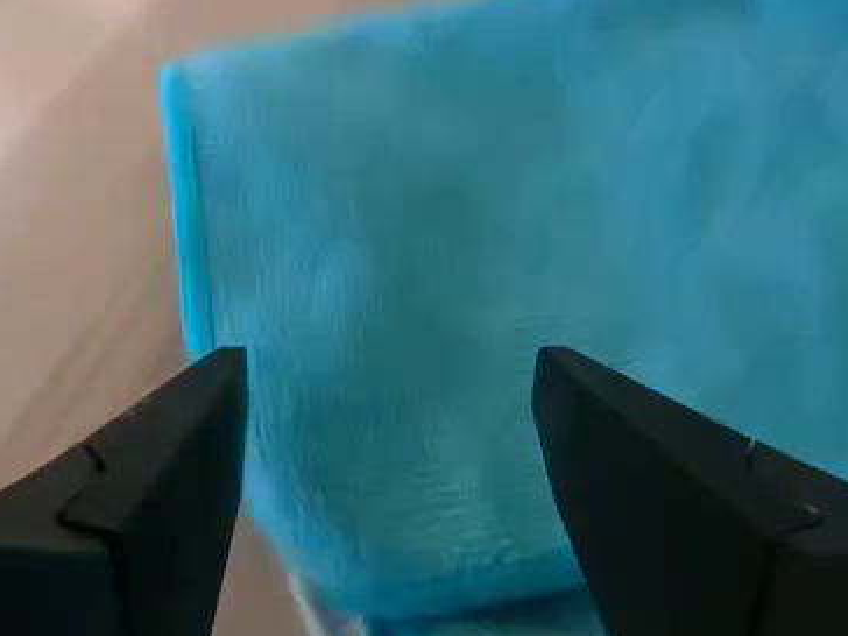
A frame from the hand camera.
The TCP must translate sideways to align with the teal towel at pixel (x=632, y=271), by 5 centimetres to the right.
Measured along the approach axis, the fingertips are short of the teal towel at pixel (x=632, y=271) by 5 centimetres.
